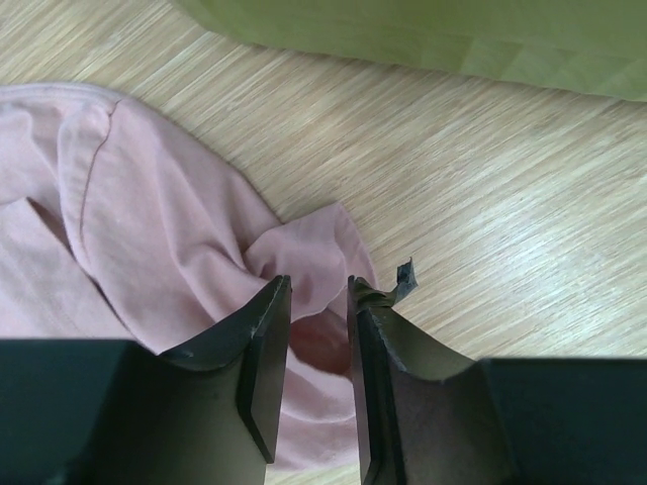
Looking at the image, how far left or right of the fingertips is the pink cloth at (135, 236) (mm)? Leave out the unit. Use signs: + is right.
-97

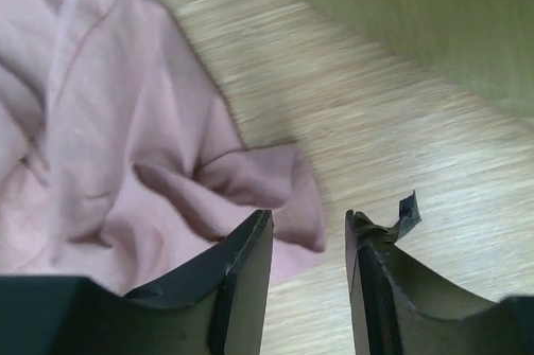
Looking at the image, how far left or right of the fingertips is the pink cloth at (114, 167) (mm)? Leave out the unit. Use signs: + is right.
-116

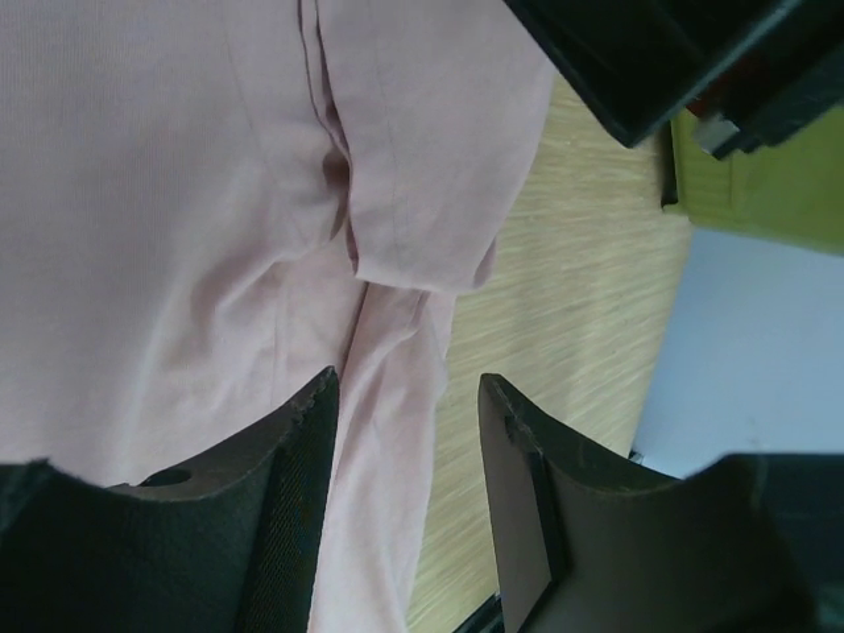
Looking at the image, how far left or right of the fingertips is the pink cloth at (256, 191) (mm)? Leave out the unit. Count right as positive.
-54

